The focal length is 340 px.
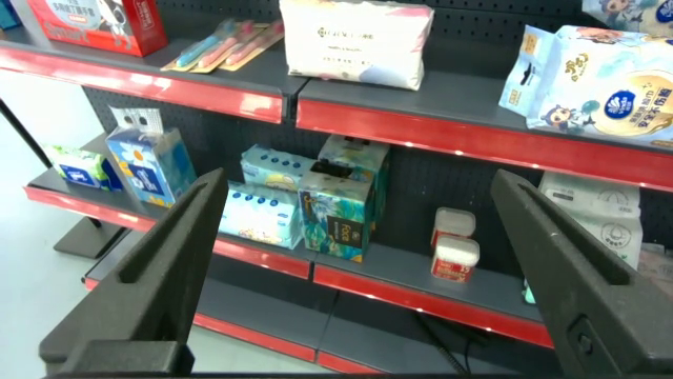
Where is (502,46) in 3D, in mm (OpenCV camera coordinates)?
(293, -265, 603)

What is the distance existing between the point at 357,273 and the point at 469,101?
0.404 meters

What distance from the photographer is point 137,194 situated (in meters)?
0.818

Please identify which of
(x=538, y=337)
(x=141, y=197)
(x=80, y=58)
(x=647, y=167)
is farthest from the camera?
(x=141, y=197)

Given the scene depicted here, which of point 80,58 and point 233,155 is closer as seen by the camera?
point 80,58

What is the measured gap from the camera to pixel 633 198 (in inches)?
25.83

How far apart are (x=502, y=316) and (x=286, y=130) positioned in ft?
2.078

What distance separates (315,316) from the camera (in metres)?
0.994

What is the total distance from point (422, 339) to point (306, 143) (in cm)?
62.8

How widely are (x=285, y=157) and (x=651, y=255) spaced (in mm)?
819

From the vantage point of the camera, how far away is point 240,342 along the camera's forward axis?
40.45 inches

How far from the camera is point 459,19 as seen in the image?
1.977 feet

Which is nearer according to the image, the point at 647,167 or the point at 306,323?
the point at 647,167

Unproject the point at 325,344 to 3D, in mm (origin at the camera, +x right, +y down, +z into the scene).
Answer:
(-29, 402, 938)

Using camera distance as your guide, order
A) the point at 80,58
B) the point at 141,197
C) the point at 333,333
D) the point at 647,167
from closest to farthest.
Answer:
1. the point at 647,167
2. the point at 80,58
3. the point at 141,197
4. the point at 333,333

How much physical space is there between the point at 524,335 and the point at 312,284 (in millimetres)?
592

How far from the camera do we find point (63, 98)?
131.3cm

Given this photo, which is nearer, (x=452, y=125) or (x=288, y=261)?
(x=452, y=125)

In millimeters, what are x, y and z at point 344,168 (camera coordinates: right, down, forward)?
(16, -54, 670)

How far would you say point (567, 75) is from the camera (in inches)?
14.43

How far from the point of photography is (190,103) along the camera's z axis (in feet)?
1.721

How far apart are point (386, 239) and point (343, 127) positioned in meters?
0.380

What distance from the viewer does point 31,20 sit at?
0.681m
